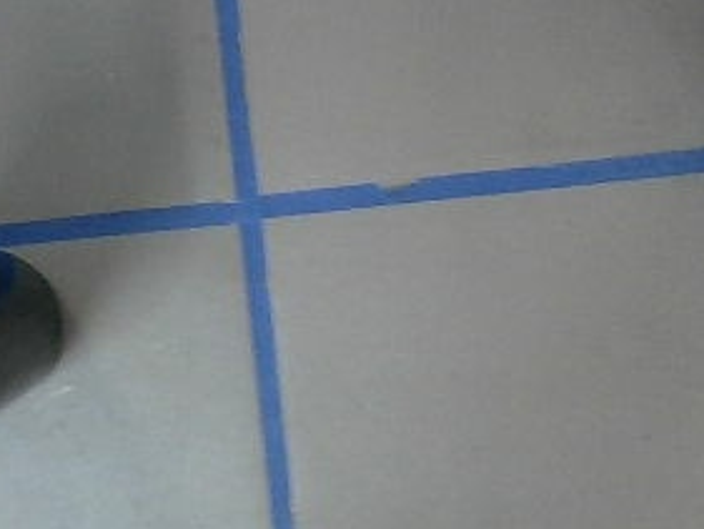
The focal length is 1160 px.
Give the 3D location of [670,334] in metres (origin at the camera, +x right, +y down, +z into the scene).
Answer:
(0.128, 0.028, 0.474)

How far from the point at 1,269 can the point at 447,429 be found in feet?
0.632

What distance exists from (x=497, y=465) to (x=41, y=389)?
0.195 meters

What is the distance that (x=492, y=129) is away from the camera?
0.471 m

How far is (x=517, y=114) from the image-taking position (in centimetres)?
47.0

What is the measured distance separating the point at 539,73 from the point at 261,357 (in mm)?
163

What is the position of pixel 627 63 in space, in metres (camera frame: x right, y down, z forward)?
(0.110, -0.080, 0.466)

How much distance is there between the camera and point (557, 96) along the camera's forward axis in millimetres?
469

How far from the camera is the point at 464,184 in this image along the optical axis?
0.473 metres

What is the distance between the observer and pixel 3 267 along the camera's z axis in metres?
0.460

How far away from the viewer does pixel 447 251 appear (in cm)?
47.6

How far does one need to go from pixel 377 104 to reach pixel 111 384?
16.2cm

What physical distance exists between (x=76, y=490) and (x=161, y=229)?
0.387 ft

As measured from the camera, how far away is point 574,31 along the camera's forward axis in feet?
1.530

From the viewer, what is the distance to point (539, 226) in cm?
47.3

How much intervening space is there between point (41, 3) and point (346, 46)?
0.129 m

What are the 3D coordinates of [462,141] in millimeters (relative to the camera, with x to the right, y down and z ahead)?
(45, -50, 472)

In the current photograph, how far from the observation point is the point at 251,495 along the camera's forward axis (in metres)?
0.489
